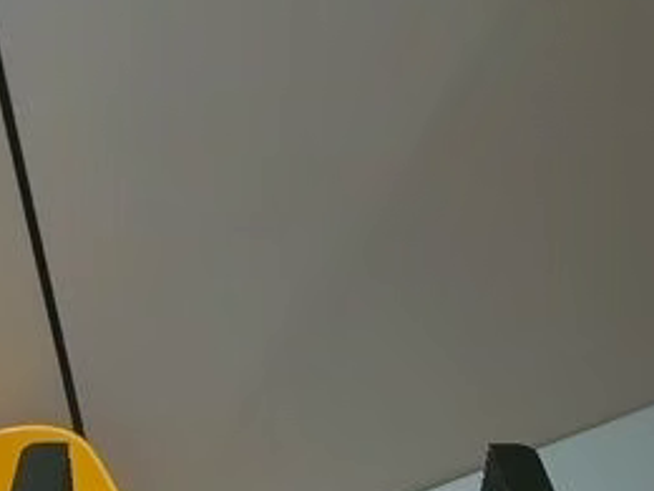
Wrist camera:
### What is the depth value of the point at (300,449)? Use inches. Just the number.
18.5

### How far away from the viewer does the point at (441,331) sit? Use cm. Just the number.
47.9

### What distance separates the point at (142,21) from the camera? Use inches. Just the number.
13.8

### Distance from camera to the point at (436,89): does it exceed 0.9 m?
no

